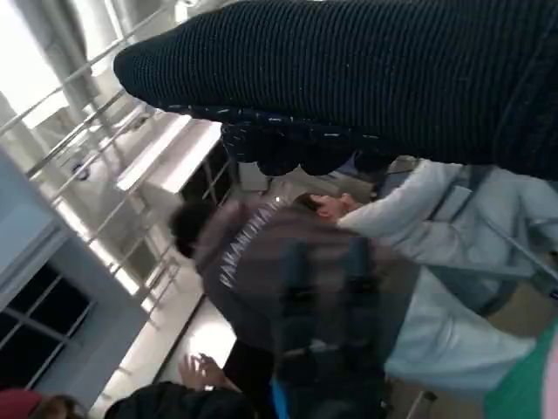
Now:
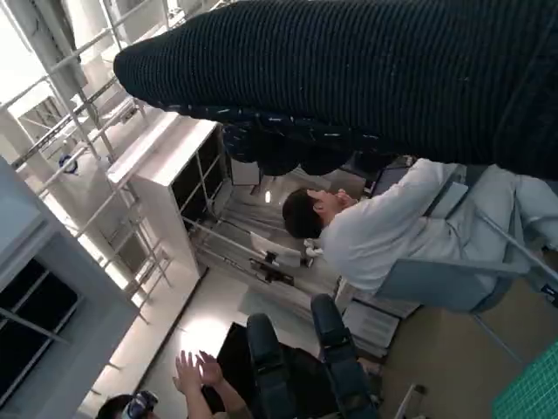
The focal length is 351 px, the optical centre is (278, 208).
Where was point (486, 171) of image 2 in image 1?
[490, 175]
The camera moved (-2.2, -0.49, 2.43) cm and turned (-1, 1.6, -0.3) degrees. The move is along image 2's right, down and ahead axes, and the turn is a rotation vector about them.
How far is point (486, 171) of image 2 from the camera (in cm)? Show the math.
Match in image 1: (490, 175)
Lens distortion: small
Without the rotation = (490, 175) rotated by (1, -1.6, 0.3) degrees = (477, 170)
Disparity in x = 477 - 486 = -9 px, too small to triangulate
Estimated depth: about 142.8 cm
